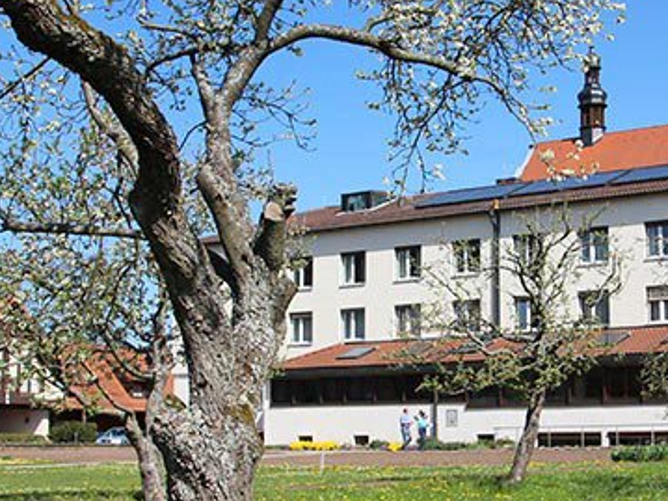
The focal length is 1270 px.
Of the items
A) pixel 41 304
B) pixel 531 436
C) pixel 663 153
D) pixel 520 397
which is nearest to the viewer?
pixel 41 304

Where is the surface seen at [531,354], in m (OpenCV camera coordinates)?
(4.44, 2.34, 28.42)

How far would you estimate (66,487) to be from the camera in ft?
97.9

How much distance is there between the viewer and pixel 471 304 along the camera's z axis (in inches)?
1324

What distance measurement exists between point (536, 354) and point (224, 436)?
72.5ft

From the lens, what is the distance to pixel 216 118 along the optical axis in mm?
7276

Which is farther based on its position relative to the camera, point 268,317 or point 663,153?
point 663,153

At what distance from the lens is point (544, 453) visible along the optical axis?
44.5m

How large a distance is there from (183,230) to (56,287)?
15555 millimetres

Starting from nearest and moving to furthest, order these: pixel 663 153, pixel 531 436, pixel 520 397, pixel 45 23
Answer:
pixel 45 23 → pixel 531 436 → pixel 520 397 → pixel 663 153

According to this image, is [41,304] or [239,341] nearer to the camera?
[239,341]

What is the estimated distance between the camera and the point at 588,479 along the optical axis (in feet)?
87.6

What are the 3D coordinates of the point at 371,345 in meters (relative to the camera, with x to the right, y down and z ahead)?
(1.84, 4.69, 62.51)

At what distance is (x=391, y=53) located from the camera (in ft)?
28.1

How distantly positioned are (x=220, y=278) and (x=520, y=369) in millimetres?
22147

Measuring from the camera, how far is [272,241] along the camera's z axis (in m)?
6.65

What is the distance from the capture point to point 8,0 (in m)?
5.77

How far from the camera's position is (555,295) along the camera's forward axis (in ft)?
91.2

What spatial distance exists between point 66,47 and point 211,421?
1897mm

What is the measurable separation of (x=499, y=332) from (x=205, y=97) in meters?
22.5

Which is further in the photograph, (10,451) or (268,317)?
(10,451)

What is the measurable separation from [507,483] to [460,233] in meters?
33.5

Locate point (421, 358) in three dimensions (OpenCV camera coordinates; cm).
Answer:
(254, 313, 3664)
